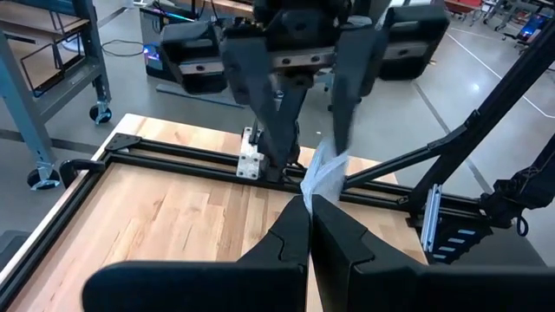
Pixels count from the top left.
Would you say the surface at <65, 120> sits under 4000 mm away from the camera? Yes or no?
Yes
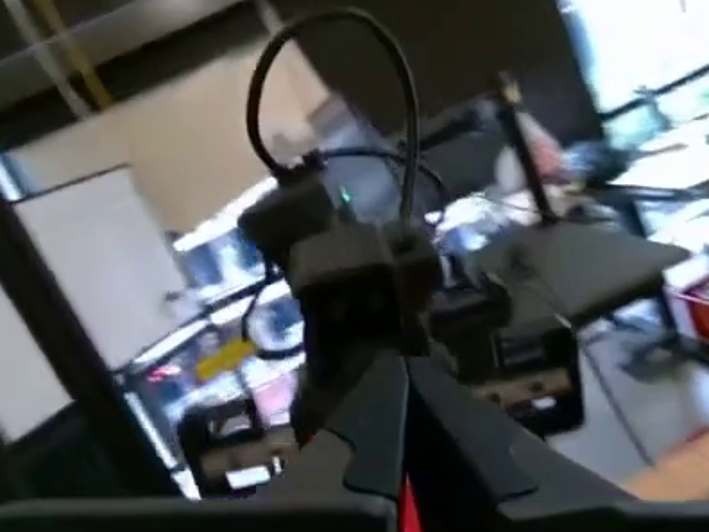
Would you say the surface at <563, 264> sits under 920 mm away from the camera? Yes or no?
No
